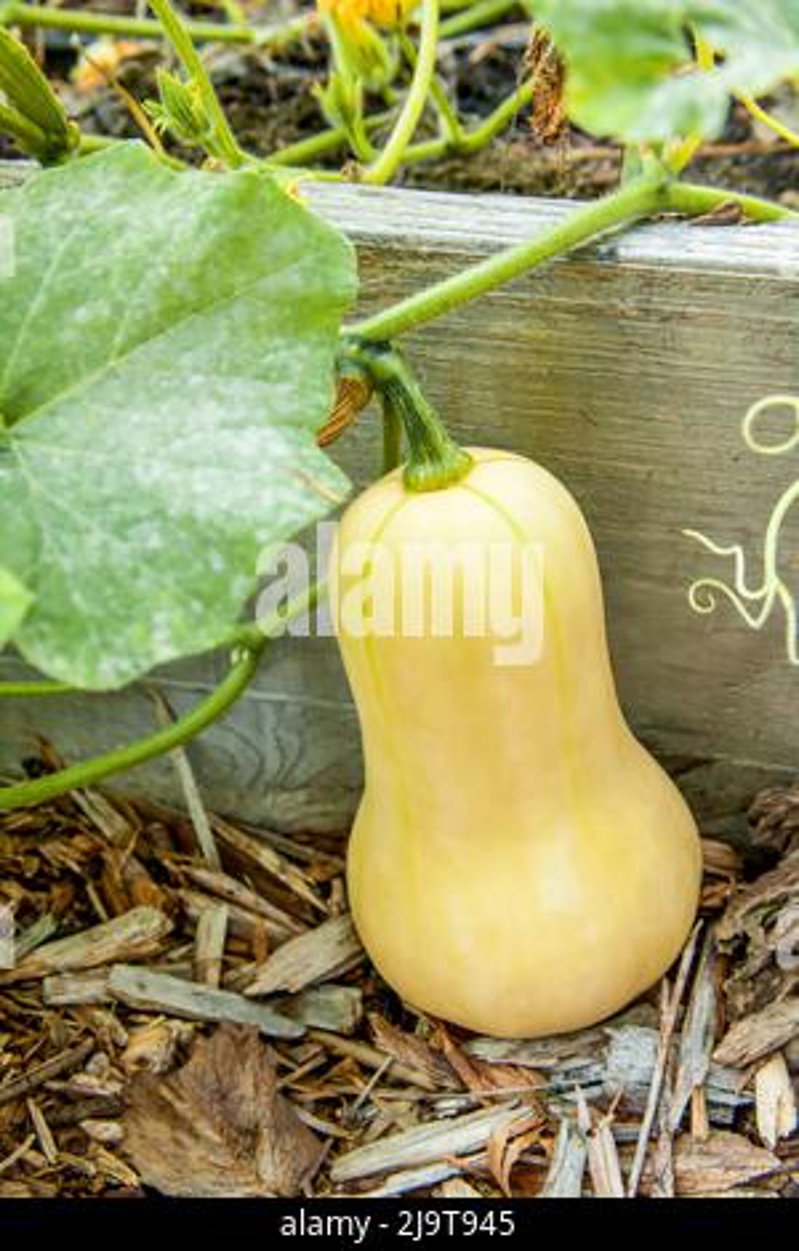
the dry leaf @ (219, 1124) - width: 67 mm
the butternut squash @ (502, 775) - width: 110 mm
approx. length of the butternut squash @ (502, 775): 224 mm
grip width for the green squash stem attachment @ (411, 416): 17 mm
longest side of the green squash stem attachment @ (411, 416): 60 mm
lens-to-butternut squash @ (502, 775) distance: 1100 mm
